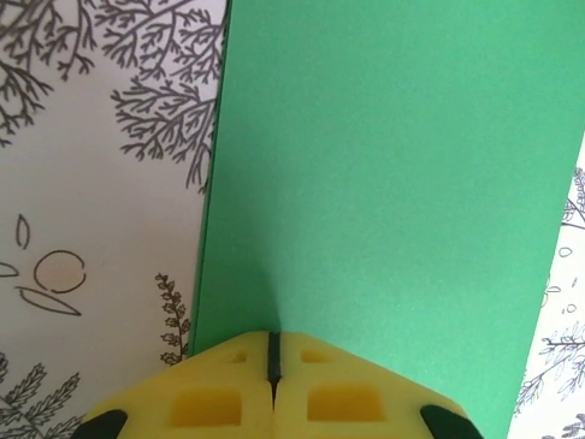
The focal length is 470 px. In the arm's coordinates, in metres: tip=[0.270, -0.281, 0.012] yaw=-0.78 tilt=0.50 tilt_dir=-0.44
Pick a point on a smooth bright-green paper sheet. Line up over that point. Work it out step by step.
Smooth bright-green paper sheet: pixel (417, 37)
Going straight down, the gripper lands at: (273, 355)
Error right in the image ≈ 0.029 m
Error up in the image ≈ 0.061 m
Image right, in the arm's axes = (cos(yaw), sin(yaw)) = (cos(-0.78), sin(-0.78)) = (0.711, -0.703)
Image up, in the arm's axes = (-sin(yaw), cos(yaw)) = (0.703, 0.711)
Move = error right × image right + error up × image up = 0.029 × (0.711, -0.703) + 0.061 × (0.703, 0.711) = (0.064, 0.023) m
Target = tip + move = (0.270, -0.281) + (0.064, 0.023) = (0.334, -0.258) m
Length of the move = √(0.064² + 0.023²) = 0.068 m
Already lined up (within 0.02 m)? 0.068 ≥ 0.02, so no
